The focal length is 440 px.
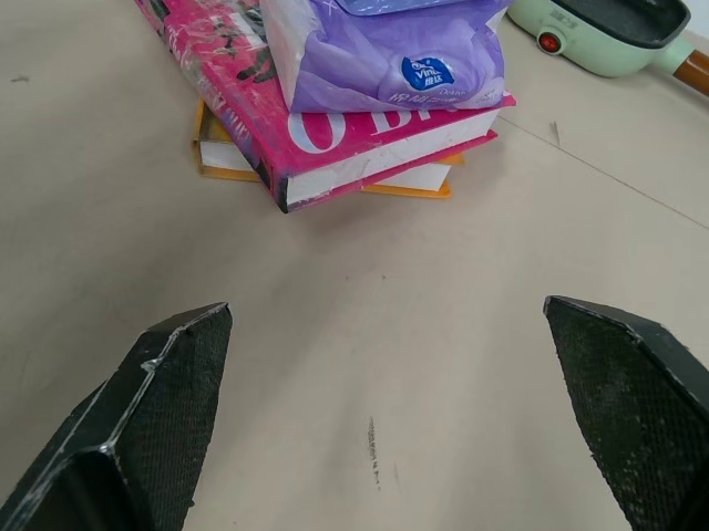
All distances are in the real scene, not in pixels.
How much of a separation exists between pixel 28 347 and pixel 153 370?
15.4 cm

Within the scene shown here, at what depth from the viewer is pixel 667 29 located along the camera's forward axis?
0.437 m

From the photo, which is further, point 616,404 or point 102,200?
point 102,200

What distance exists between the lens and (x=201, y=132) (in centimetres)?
23.4

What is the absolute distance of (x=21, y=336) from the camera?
180mm

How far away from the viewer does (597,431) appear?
0.080m

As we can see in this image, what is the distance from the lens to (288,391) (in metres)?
0.195

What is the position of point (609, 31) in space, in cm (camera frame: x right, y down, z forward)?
(23.5, -21.0, 38.7)

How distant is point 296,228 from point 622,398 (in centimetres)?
19.3

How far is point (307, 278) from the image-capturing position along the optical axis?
229 millimetres

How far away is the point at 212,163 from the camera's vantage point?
0.245 m

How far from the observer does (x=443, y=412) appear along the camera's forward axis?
0.205 m

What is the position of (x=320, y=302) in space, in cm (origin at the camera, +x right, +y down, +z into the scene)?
(-1.5, 2.0, 22.3)

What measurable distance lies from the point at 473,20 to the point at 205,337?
226 millimetres

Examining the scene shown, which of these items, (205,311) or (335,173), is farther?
(335,173)

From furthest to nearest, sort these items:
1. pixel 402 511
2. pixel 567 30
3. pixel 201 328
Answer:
pixel 567 30 → pixel 402 511 → pixel 201 328

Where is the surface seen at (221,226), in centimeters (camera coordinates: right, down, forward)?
(-6.9, -2.1, 23.5)

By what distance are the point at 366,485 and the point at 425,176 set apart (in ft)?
0.582

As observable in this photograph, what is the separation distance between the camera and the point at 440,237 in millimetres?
266

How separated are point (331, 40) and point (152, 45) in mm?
172

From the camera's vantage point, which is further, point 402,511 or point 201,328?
point 402,511

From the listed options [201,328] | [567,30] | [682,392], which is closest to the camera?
[682,392]

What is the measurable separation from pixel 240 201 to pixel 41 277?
0.337ft
